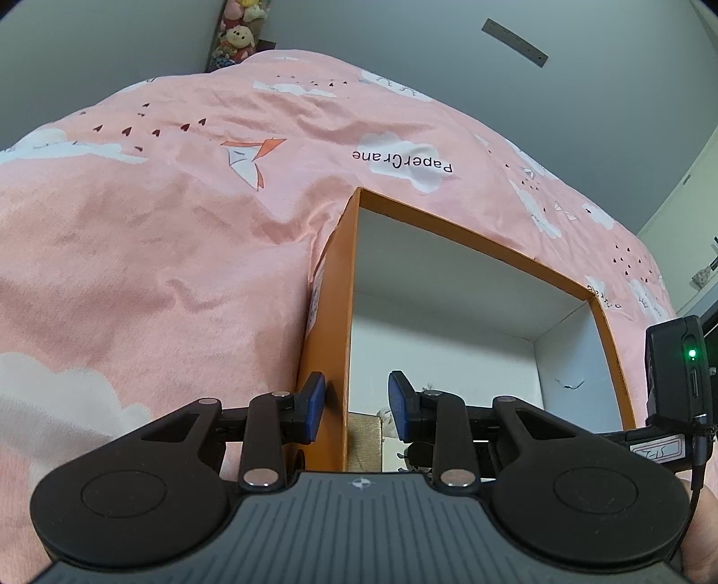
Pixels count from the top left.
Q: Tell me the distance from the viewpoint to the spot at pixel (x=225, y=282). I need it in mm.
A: 221 mm
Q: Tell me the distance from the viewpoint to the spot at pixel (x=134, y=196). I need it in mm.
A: 186 mm
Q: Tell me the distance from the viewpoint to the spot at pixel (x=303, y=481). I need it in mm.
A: 60 mm
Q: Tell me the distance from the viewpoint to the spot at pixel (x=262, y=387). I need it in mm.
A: 192 mm
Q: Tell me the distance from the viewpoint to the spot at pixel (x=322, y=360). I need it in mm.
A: 173 mm
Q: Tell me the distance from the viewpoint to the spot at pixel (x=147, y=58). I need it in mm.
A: 1003 mm
